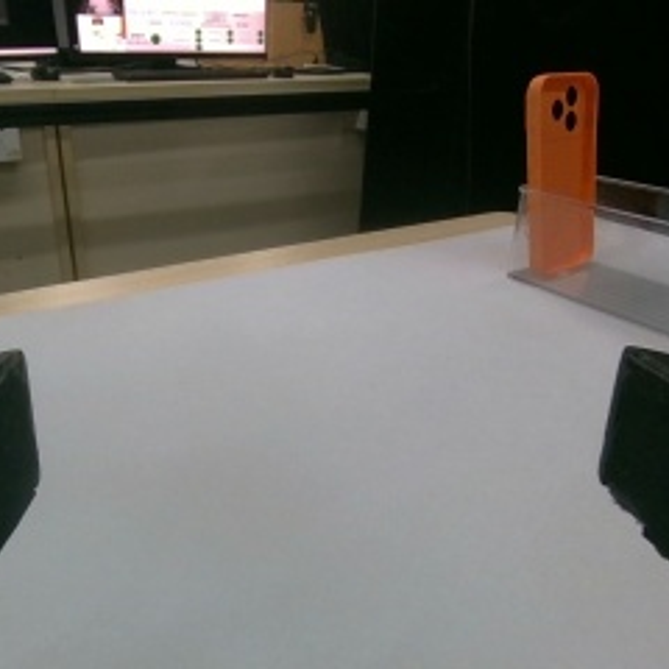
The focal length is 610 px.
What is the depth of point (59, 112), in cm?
124.2
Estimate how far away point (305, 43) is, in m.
1.995
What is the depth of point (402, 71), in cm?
139.4
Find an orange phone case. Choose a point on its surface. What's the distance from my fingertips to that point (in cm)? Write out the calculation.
Where the fingertips would meet: at (309, 374), depth ≈ 11.4 cm
Orange phone case: at (561, 93), depth ≈ 45.5 cm
Ahead = object depth - fingertip depth = 45.5 - 11.4 = 34.1 cm
Right of the fingertips ≈ 22.0 cm
Down from the fingertips ≈ -19.0 cm
Total distance = √(ahead² + right² + down²) = √(34.1² + 22.0² + (-19.0)²) = 44.8 cm
